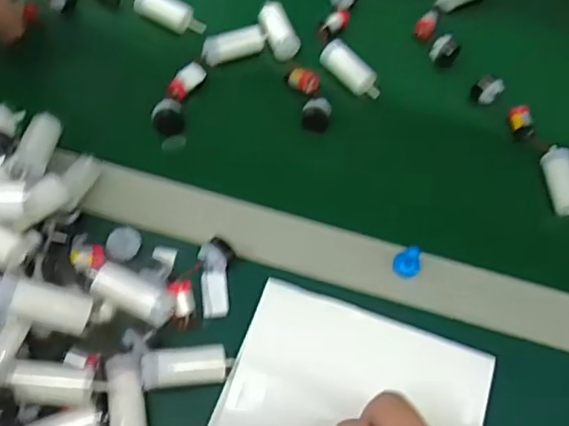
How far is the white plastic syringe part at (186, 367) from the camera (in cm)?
35.6
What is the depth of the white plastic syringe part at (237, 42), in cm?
50.5
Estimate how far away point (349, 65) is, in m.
0.485
